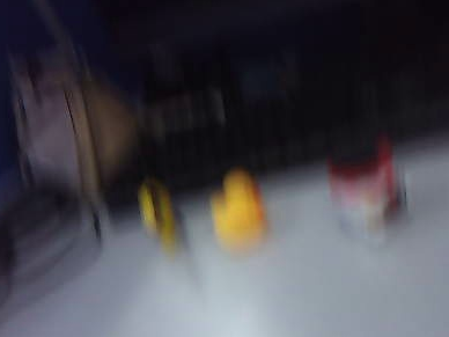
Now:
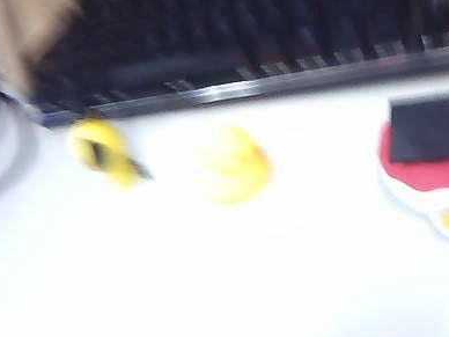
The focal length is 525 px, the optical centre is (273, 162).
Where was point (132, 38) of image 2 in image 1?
[177, 151]
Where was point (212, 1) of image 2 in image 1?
[231, 128]
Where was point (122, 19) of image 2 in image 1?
[171, 143]
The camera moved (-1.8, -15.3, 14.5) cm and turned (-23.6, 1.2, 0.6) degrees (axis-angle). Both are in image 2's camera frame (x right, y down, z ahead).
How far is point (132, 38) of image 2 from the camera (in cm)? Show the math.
Same point in image 1: (177, 151)
Lens distortion: small
Without the rotation = (177, 151) rotated by (23.6, -1.2, -0.6) degrees = (154, -80)
Disparity in y = -80 − 38 = -118 px
Pixels from centre = -80 − 162 = -242 px
Depth = (focal length × move down − pixels from centre × move ahead) ÷ disparity = (525 × (-15.3) − (-242) × 14.5) ÷ (-118) = (-8032.5 − (-3509)) ÷ (-118) = -4523.5 ÷ (-118) = 38.3 cm
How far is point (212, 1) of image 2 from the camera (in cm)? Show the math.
Same point in image 1: (231, 128)
Lens distortion: small
Without the rotation = (231, 128) rotated by (23.6, -1.2, -0.6) degrees = (212, -109)
Disparity in y = -109 − 1 = -110 px
Pixels from centre = -109 − 162 = -271 px
Depth = (focal length × move down − pixels from centre × move ahead) ÷ disparity = (525 × (-15.3) − (-271) × 14.5) ÷ (-110) = (-8032.5 − (-3929.5)) ÷ (-110) = -4103 ÷ (-110) = 37.3 cm
